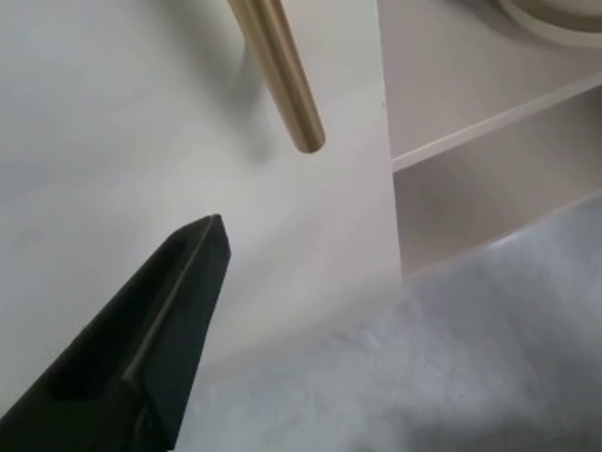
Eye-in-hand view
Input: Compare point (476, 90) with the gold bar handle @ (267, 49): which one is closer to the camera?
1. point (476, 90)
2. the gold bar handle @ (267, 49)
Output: 2
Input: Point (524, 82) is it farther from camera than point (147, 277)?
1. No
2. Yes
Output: 2
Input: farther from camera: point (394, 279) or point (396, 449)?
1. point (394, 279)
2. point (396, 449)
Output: 2
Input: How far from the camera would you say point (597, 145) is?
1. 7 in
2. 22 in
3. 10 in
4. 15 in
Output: 2
